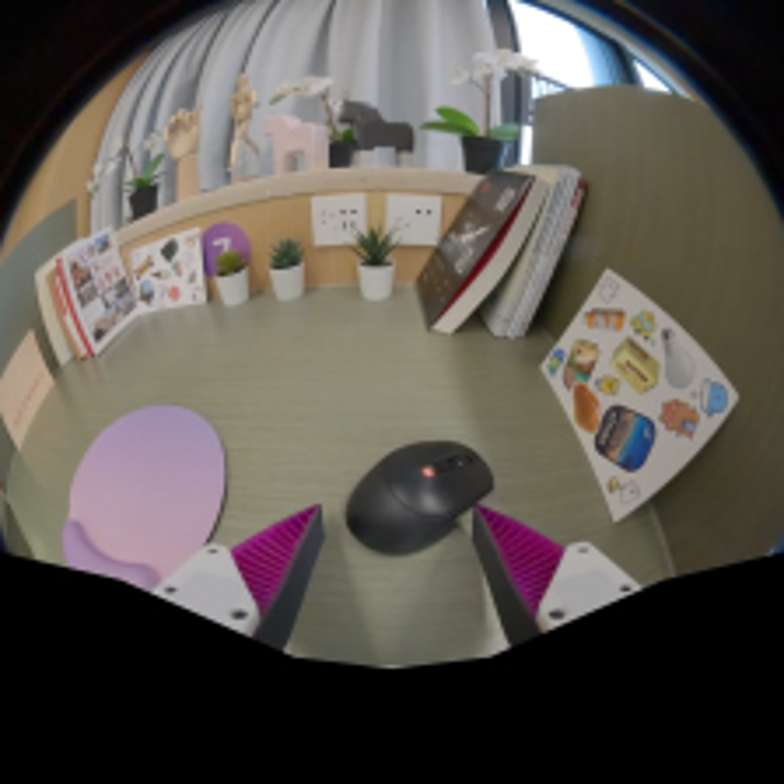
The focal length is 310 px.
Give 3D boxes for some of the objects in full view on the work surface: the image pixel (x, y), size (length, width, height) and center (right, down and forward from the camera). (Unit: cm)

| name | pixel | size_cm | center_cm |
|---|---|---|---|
| black computer mouse | [414, 498] | [9.7, 6.0, 3.8] | [1.9, 7.0, 19.6] |

